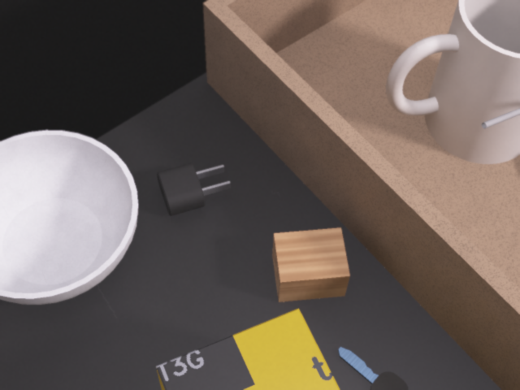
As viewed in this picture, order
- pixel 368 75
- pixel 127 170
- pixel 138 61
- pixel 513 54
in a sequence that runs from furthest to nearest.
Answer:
pixel 138 61 → pixel 368 75 → pixel 127 170 → pixel 513 54

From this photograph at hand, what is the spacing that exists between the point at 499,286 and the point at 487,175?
137 mm

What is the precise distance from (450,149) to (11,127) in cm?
49.0

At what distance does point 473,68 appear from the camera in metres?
0.467

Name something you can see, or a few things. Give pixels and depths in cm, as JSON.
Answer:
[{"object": "bowl", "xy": [61, 215], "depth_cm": 50.1}, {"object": "block", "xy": [310, 264], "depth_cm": 46.2}]

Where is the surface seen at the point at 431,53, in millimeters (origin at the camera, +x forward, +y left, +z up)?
(469, -98, 81)

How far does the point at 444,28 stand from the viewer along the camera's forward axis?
591 mm

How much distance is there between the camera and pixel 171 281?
48.4 cm

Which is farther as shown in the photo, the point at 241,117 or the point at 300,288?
the point at 241,117

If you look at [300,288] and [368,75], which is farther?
[368,75]

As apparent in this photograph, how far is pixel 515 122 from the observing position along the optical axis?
492 mm

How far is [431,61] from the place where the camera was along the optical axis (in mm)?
574

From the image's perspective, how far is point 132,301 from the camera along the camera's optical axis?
477 mm

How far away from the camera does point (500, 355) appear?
1.422 ft

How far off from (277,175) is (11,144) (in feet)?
0.538

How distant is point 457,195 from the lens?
0.516 metres

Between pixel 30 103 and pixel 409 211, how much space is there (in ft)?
1.708

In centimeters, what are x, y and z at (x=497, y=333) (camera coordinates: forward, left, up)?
(42.4, -12.3, -7.2)
